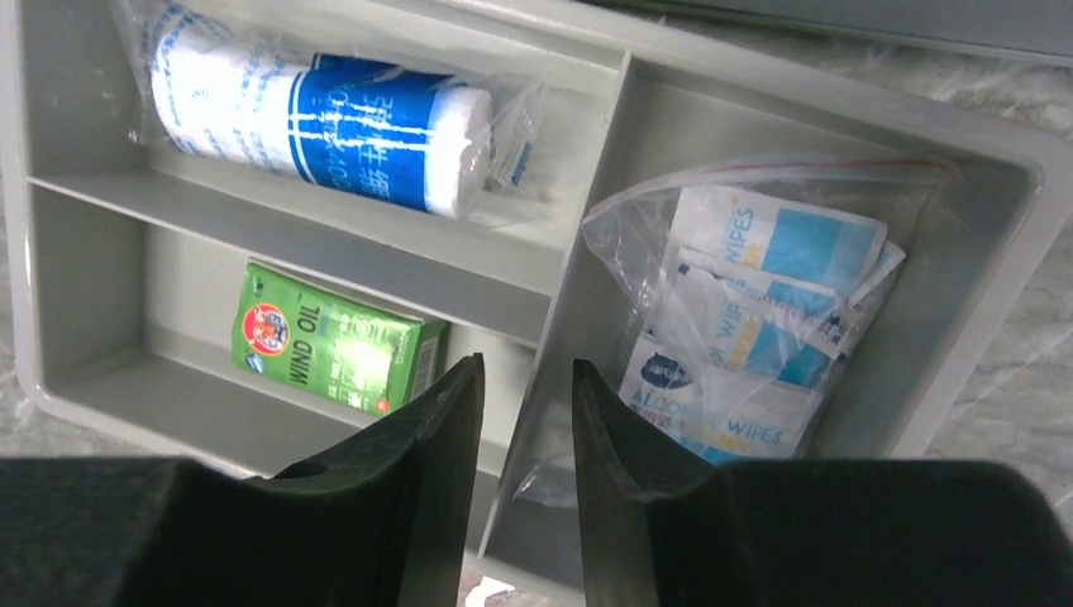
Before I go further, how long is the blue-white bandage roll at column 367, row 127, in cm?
About 8 cm
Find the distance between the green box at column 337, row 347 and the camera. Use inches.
About 6 in
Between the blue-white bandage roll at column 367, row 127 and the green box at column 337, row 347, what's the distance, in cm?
About 6 cm
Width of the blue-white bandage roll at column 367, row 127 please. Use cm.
About 3 cm
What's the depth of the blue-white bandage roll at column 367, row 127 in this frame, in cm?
About 12 cm
